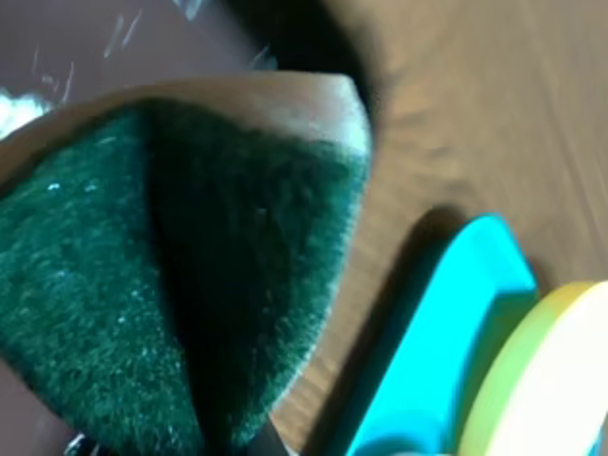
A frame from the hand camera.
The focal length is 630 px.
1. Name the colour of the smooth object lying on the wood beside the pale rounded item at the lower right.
Bright turquoise blue
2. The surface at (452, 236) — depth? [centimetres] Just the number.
31.9
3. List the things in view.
Folded scouring sponge, dark shiny surface, bright blue object, rounded pale yellow object, wooden surface
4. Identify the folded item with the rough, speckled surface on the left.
It is a dark green scouring sponge or pad.
